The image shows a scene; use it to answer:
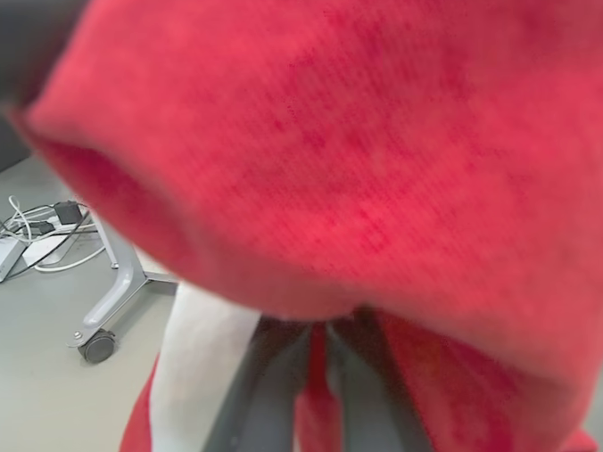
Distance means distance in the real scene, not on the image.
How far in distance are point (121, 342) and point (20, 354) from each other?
0.211m

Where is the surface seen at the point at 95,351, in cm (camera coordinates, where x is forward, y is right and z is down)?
(80.7, -38.0, 23.3)

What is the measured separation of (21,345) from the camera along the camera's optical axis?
0.889m

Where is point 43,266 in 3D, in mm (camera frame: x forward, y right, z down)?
(1141, -668, 104)

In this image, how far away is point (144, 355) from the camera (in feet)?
2.684

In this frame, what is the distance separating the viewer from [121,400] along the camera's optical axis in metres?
0.735

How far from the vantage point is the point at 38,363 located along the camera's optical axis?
0.841m

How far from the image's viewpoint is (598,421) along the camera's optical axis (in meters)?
0.579

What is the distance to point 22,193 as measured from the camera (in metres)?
1.548

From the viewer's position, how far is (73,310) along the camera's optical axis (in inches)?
38.06

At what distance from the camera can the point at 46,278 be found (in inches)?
42.93

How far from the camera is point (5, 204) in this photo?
1.486m

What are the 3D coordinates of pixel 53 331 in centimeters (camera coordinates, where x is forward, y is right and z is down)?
(91.8, -52.1, 22.1)
